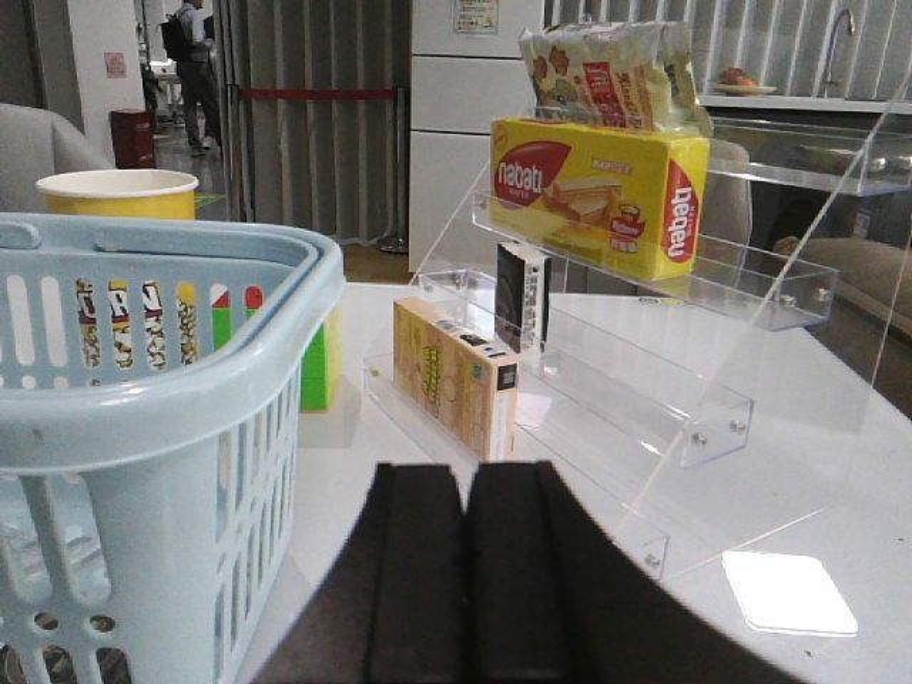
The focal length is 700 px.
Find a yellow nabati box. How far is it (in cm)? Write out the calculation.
Location: (613, 195)
Edge pixels: (588, 260), (602, 127)
Apparent span = sqrt((602 - 588)^2 + (260 - 127)^2) = 134 px
Real span: about 9.3 cm
Depth = focal length * real span / apparent span = 700 * 9.3 / 134 = 48.6 cm
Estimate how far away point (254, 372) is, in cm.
22.2
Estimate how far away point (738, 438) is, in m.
0.399
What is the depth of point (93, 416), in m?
0.189
